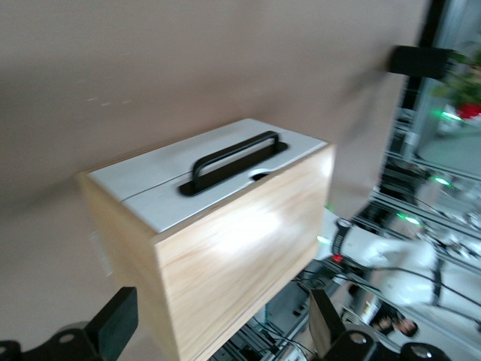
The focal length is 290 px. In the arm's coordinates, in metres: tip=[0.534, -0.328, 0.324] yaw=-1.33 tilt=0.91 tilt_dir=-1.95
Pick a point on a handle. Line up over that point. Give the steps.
Handle: pixel (206, 161)
Going straight down, the gripper lands at: (39, 139)
Error right in the image ≈ 0.131 m
Error up in the image ≈ -0.028 m
Image right, in the arm's axes = (cos(yaw), sin(yaw)) = (cos(-1.33), sin(-1.33)) = (0.238, -0.971)
Image up, in the arm's axes = (-sin(yaw), cos(yaw)) = (0.971, 0.238)
Move = error right * image right + error up * image up = 0.131 * (0.238, -0.971) + (-0.028) * (0.971, 0.238) = (0.004, -0.134) m
Target = tip + move = (0.534, -0.328) + (0.004, -0.134) = (0.538, -0.462) m
Length of the move = sqrt(0.004^2 + (-0.134)^2) = 0.134 m
Lined up to begin with (within 0.02 m)? 0.134 >= 0.02, so no
